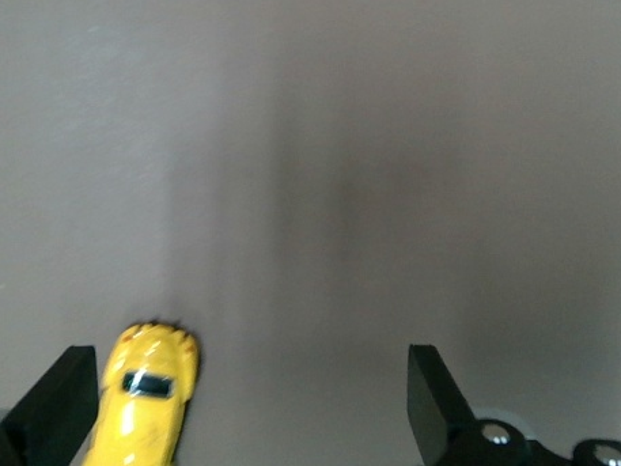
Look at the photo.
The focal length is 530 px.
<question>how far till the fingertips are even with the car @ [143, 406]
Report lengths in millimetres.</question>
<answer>89 mm</answer>
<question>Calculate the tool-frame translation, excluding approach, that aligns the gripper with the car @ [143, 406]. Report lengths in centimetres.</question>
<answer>6.1 cm left / 7.0 cm down</answer>
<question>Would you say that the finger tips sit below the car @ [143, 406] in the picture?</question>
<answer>no</answer>
